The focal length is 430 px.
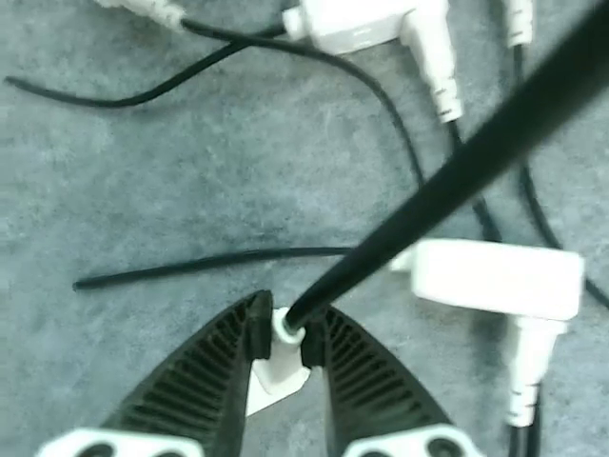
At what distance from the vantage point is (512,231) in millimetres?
158

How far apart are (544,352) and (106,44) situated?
0.658 feet

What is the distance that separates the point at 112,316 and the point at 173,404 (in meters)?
0.108

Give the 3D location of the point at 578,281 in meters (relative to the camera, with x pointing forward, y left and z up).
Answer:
(0.128, -0.078, -0.015)

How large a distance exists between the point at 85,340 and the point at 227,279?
0.066 m

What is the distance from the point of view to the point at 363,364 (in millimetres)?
98

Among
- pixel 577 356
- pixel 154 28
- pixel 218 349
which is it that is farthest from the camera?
pixel 154 28

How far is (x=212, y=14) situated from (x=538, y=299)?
158 mm

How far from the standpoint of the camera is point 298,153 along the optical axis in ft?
0.550

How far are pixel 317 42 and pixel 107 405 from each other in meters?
0.164

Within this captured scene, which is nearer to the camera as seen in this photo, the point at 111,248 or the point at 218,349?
the point at 218,349

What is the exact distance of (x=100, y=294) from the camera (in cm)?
17.7

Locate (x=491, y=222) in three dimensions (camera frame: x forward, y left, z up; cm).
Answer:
(15.7, -6.4, 0.3)

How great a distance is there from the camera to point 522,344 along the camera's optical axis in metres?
0.135

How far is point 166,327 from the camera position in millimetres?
174

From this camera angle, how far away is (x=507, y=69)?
159 millimetres

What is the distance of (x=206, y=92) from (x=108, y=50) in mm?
47

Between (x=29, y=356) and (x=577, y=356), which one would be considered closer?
(x=577, y=356)

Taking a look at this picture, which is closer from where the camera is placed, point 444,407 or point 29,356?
point 444,407

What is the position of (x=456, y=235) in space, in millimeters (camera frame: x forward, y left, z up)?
(160, -52, -2)

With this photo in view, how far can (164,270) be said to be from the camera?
0.172 m

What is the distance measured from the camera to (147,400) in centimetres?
8.4

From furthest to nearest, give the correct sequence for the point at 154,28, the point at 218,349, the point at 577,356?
the point at 154,28, the point at 577,356, the point at 218,349
